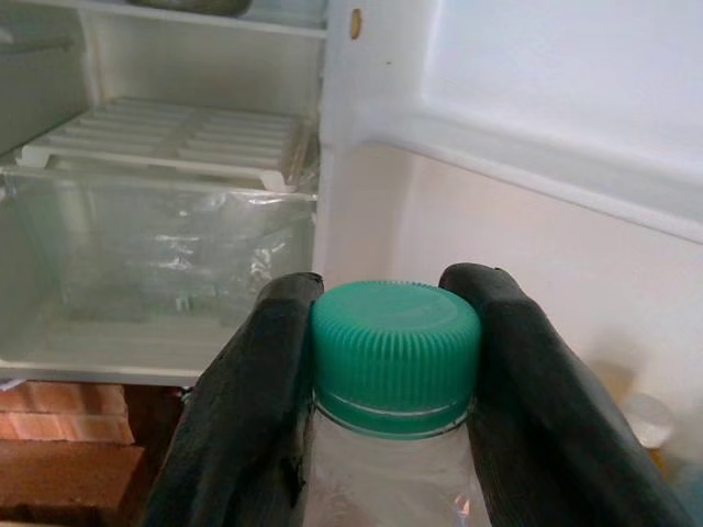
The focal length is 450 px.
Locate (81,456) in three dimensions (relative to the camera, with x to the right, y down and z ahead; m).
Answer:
(-0.414, 0.308, 0.683)

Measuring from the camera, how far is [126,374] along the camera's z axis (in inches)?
23.33

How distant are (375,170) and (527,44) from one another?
0.375ft

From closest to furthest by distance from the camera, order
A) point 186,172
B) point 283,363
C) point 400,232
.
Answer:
point 283,363 < point 400,232 < point 186,172

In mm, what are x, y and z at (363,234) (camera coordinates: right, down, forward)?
(11, -18, 323)

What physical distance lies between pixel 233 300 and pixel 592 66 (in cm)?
53.9

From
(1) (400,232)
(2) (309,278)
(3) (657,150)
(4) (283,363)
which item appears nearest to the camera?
(4) (283,363)

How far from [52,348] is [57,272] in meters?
0.107

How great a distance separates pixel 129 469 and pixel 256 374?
760 millimetres

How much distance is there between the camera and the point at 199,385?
65mm

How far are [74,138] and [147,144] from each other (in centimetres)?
8.7

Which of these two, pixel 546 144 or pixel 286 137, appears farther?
pixel 286 137

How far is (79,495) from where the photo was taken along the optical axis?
637mm

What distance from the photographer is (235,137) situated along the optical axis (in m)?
0.615

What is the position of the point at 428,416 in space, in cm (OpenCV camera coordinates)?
(1.3, 2.5, 7.0)

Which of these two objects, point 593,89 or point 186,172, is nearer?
point 593,89

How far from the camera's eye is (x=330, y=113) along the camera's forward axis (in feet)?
0.839

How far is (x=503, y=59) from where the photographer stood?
258 mm

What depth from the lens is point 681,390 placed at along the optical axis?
0.909ft

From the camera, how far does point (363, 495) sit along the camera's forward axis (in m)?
0.078

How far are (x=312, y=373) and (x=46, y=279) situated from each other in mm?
700

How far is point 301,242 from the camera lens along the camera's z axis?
58.9 cm

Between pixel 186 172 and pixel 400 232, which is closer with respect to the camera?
pixel 400 232
